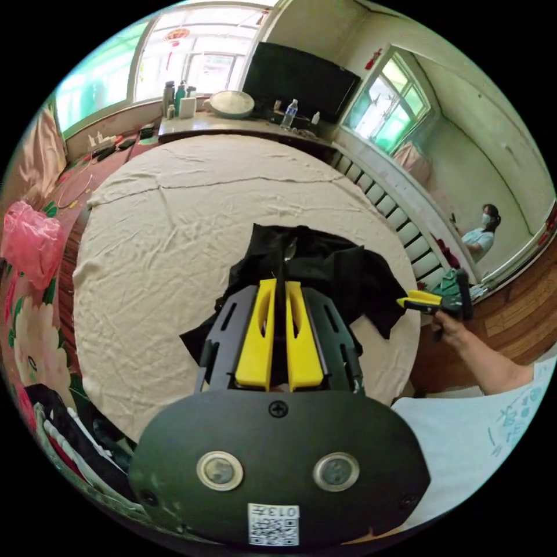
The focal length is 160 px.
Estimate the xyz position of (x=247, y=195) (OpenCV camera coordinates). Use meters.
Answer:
(-0.118, -0.308, 0.526)

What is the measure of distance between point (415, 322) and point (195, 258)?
859 millimetres

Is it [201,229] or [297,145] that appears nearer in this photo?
[201,229]

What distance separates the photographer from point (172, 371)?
0.244 metres

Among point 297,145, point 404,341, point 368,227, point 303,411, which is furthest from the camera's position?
point 297,145

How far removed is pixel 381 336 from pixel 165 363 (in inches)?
23.22

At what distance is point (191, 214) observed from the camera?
0.414 metres

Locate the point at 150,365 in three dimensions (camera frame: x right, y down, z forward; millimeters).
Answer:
(-254, 162, 232)

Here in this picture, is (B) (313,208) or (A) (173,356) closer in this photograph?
(A) (173,356)

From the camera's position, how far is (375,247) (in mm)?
661

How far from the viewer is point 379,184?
1.164m

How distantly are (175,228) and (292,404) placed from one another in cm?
48.0

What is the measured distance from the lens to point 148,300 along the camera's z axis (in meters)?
0.284

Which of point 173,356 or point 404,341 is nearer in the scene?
point 173,356

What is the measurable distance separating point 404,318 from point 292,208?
0.619 meters

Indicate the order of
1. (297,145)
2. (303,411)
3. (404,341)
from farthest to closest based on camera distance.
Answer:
(297,145) → (404,341) → (303,411)

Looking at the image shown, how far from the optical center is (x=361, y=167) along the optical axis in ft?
4.012

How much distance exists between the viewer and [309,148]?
1.169 meters

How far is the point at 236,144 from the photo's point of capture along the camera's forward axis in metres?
0.718

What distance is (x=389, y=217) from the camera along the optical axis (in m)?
1.195

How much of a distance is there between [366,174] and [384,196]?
10.76 inches

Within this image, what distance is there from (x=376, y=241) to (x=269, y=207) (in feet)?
1.734

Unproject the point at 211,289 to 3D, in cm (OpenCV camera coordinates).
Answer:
(-15.4, 1.7, 34.6)
